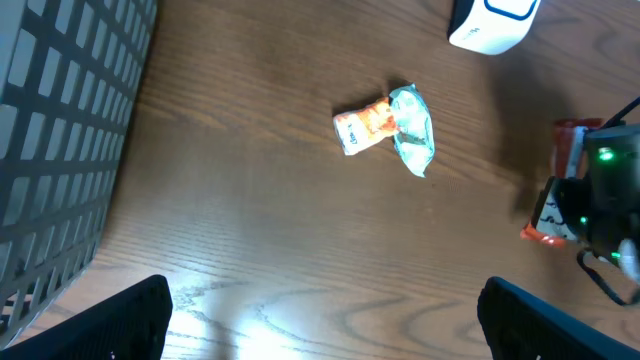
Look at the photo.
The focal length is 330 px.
- In the camera's image, would moving the dark grid @ <56, 180> straight to the left head it toward the orange packet @ <365, 125>?
A: no
B: yes
- A: no
- If a caption for this image read 'the dark grid @ <56, 180> is on the right, the orange packet @ <365, 125> is on the left', would the caption contain an error?
A: yes
B: no
- A: yes
- Rotating the picture 90 degrees counterclockwise, which would sit farther right, the dark grid @ <56, 180> or the orange packet @ <365, 125>?
A: the orange packet
B: the dark grid
- B: the dark grid
- Suppose the teal packet @ <414, 136> and the dark grid @ <56, 180> traded spots. Would the teal packet @ <414, 136> then be farther from the camera than the dark grid @ <56, 180>?
A: no
B: yes
- A: no
